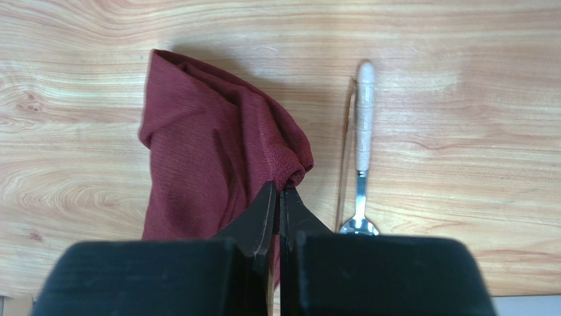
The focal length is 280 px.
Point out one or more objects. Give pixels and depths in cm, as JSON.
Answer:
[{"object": "spoon", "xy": [361, 151], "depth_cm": 19.9}, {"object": "napkin", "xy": [211, 145], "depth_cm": 19.8}]

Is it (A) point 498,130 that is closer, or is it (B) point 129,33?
(A) point 498,130

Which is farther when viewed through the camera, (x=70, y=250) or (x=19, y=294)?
(x=19, y=294)

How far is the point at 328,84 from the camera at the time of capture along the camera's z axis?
0.20 meters

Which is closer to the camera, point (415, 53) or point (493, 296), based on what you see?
point (415, 53)

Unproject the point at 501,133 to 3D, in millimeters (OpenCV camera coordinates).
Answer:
(149, -15, 185)

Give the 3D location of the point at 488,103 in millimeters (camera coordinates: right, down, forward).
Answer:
(137, -35, 180)

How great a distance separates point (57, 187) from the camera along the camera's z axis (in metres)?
0.29

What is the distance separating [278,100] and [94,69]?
0.505 feet

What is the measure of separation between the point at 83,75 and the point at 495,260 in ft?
1.20

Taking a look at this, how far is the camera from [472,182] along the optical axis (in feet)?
0.66

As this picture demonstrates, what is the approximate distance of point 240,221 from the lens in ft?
0.31

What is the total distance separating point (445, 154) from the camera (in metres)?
0.20

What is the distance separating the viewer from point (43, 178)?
0.944 feet

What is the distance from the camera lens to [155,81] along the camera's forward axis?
19.7cm

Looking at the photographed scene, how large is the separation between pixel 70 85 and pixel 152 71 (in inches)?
3.87

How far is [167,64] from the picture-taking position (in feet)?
0.63

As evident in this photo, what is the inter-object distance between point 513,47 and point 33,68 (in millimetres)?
355
